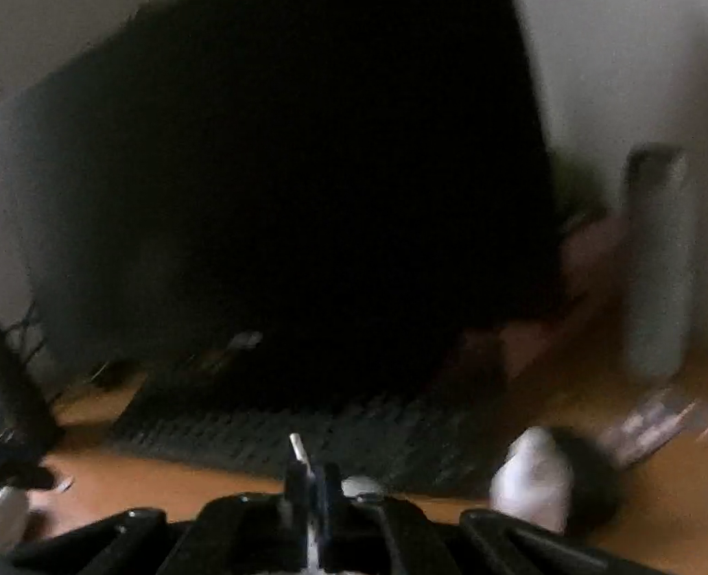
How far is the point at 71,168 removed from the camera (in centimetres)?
44.4

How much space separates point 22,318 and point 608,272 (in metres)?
0.834

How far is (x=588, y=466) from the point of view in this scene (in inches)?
13.25

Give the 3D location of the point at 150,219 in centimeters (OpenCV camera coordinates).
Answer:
(-18.1, -6.5, 43.5)

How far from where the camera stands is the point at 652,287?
39.2 centimetres

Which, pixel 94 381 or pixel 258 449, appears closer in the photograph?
pixel 258 449

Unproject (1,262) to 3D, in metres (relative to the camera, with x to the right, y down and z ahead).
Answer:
(-0.547, -0.056, 0.668)

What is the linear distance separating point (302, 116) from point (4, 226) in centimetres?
57.3

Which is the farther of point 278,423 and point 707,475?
point 278,423

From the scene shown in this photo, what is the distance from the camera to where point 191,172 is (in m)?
0.409

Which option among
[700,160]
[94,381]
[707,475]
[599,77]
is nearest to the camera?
[707,475]

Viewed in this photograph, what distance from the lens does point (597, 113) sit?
47.2 centimetres

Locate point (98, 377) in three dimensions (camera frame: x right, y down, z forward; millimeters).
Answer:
(-367, 122, 665)

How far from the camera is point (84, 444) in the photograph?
0.564m

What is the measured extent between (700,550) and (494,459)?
0.613 ft

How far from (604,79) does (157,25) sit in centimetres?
42.1

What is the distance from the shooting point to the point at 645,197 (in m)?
0.363

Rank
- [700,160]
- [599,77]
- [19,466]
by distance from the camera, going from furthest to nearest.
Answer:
1. [599,77]
2. [700,160]
3. [19,466]

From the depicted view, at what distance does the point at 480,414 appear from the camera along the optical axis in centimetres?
42.6

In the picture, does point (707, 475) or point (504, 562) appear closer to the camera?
point (504, 562)

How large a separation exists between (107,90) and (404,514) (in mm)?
455

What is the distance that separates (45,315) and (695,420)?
68.0 cm

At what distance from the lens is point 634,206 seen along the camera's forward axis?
0.378 meters
